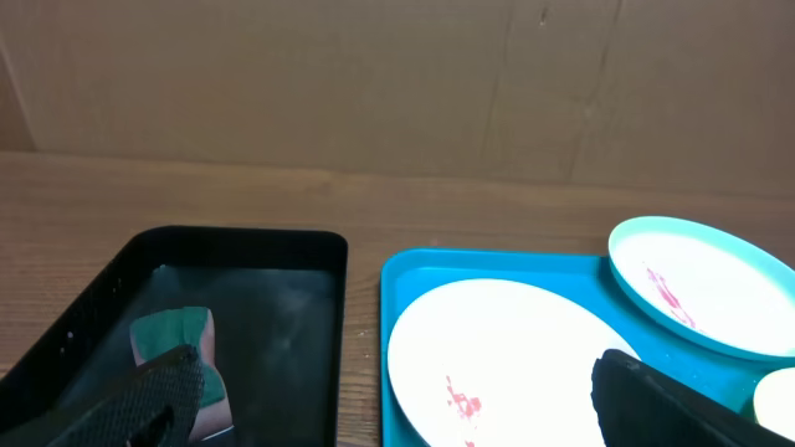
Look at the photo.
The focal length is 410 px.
Question: How far to go forward till I'm level with the tray at 722,376? I need it in inches. Digits only.
Answer: 6.3

Question: Tell me whether the tray at 722,376 sits left of the fingers. (yes/no)
Answer: No.

Question: I need the approach-axis distance from the fingertips to the white plate at 498,345. I need it in inches. Digits only.
Answer: 6.9

Question: does the gripper need to shift left to line up with the white plate at 498,345
(yes/no)
Answer: No.

Question: I'd like to know the vertical offset, gripper frame, from my fingers' line to the tray at 722,376. I need it in inches.
Answer: 6.8 down

